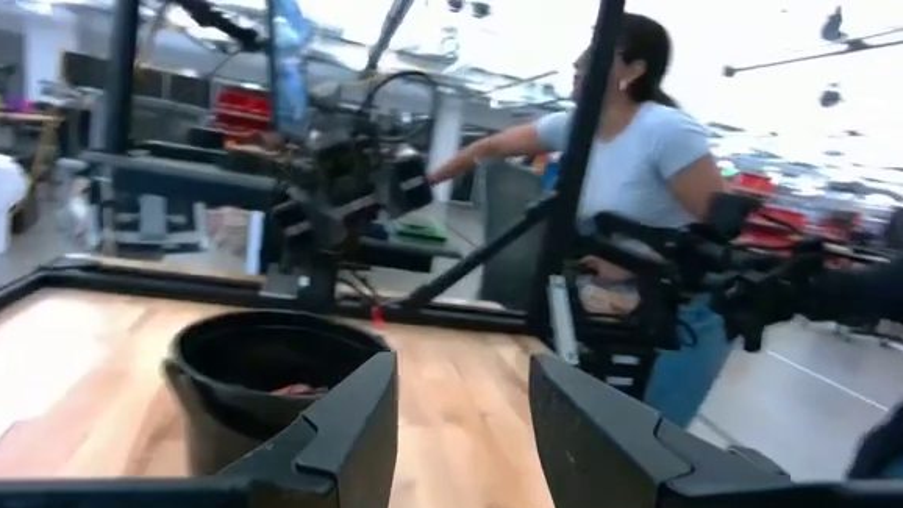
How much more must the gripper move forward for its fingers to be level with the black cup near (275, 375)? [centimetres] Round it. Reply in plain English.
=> 26 centimeters from the fingertips.
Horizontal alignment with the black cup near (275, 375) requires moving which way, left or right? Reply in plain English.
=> Going by the photo, left.
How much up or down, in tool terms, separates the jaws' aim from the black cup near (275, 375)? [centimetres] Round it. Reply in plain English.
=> Shift 15 centimeters down to line up.
